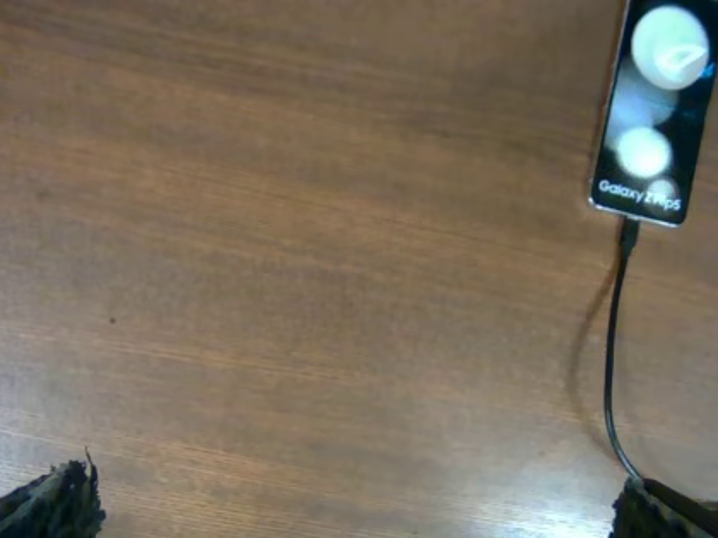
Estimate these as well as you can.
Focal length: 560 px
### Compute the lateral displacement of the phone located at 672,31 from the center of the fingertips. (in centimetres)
Maybe 20.7 cm to the right.

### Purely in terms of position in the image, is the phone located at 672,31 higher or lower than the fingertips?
In the image, the phone located at 672,31 appears higher than the fingertips.

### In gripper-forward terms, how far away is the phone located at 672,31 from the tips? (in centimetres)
35.0 cm in the pointing direction.

